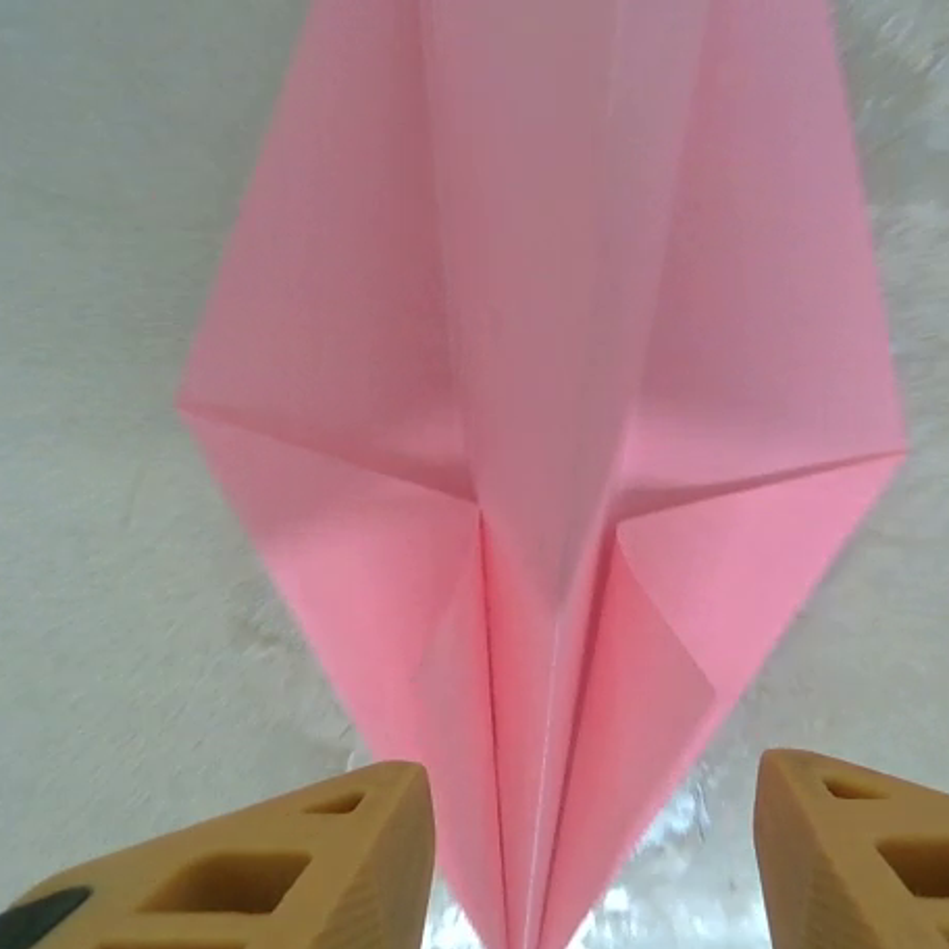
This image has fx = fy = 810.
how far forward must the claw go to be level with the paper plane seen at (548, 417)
65 mm

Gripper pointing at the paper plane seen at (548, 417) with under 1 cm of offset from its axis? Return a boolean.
false

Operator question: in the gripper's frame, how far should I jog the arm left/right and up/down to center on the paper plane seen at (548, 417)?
left: 7 mm / up: 21 mm

